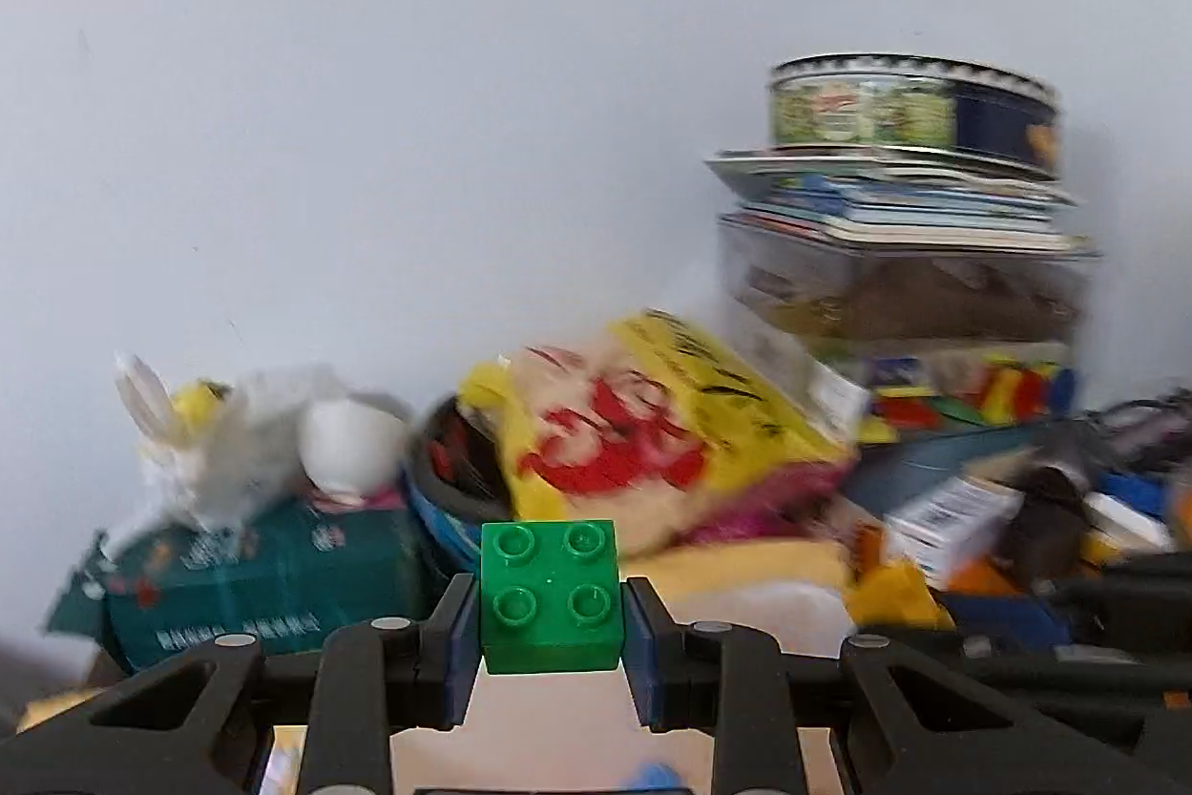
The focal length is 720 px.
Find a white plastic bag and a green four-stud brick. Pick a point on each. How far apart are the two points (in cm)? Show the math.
White plastic bag: at (235, 443), depth ≈ 52.1 cm
Green four-stud brick: at (548, 596), depth ≈ 13.9 cm
Offset across the image ≈ 24.7 cm
Depth offset = 52.1 − 13.9 = 38.2 cm
Distance = √(offset across the image² + depth offset²) = √(24.7² + 38.2²) = 45.5 cm
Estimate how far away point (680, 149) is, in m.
0.65
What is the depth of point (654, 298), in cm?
70.0
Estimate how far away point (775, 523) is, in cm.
54.0
